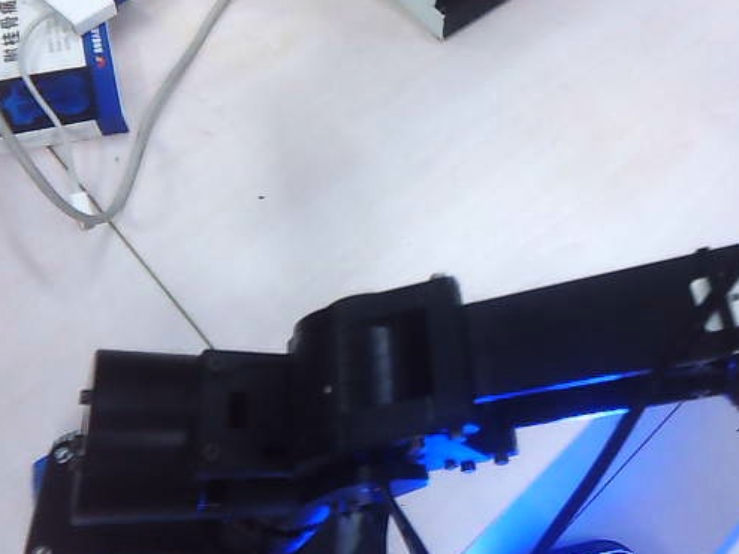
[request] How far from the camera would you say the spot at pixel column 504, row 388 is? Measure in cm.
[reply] Somewhere near 20.2 centimetres.
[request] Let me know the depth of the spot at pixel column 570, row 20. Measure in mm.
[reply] That's 629 millimetres.
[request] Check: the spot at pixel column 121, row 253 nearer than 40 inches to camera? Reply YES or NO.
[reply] YES.
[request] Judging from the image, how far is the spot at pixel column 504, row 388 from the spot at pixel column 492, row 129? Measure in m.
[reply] About 0.410 metres apart.
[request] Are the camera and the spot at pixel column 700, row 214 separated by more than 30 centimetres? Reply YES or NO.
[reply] YES.
